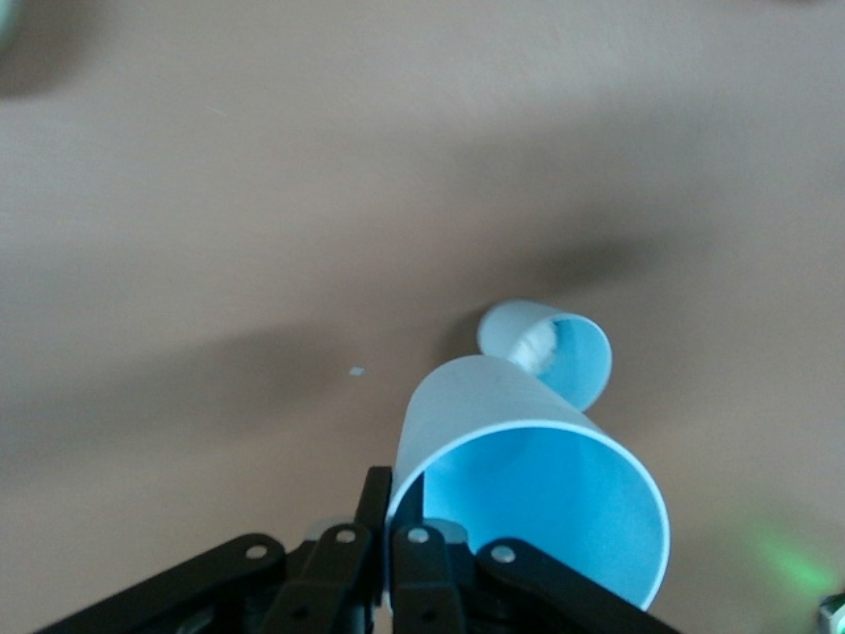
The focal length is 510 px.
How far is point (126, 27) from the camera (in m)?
0.29
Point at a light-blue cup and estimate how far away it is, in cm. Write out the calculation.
Position in the image: (561, 349)
Edges: (490, 309), (607, 378)
Apparent size = √((607 − 490)² + (378 − 309)²) = 136 px
Actual size ≈ 10.0 cm
Depth = focal length × actual size / apparent size = 510 × 10.0 / 136 = 37.5 cm
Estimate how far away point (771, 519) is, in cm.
56.6
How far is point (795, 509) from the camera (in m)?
0.57
